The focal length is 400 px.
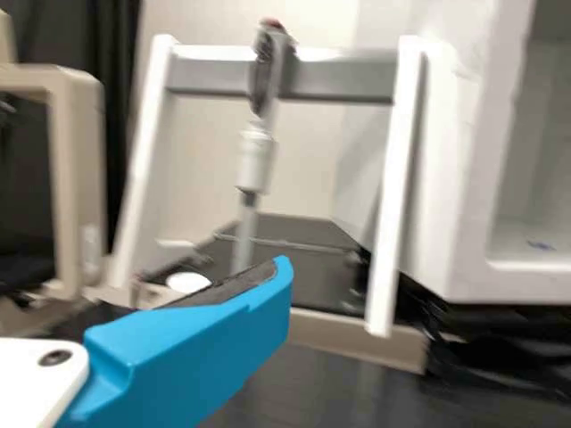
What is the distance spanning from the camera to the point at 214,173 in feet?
3.758

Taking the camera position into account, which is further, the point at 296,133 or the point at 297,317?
the point at 296,133

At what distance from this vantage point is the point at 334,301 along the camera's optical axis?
0.410 meters

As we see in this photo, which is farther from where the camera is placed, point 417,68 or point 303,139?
point 303,139

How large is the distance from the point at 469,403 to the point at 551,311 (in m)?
0.121

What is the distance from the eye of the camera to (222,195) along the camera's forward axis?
45.29 inches

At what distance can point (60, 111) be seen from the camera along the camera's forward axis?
341 mm

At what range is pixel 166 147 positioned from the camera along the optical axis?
438mm

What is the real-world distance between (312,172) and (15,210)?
0.705m

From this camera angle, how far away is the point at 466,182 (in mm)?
285

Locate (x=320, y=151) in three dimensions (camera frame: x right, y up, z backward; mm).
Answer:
(92, 163, -1046)

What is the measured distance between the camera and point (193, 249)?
1.739ft

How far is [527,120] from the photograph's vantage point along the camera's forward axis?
0.595m

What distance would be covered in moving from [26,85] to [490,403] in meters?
0.442

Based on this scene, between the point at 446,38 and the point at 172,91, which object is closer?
the point at 446,38

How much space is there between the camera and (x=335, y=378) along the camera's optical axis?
0.280 m

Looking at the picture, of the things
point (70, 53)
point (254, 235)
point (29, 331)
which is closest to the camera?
point (29, 331)

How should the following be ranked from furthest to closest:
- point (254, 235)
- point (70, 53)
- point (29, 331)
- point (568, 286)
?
point (70, 53) → point (254, 235) → point (29, 331) → point (568, 286)

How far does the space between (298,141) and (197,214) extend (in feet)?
1.205

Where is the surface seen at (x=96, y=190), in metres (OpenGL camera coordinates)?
(-0.180, 0.022, -0.385)

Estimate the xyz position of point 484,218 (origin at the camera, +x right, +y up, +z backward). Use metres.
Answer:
(0.143, -0.003, -0.290)

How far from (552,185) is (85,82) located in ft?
2.004

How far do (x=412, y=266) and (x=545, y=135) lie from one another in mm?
395
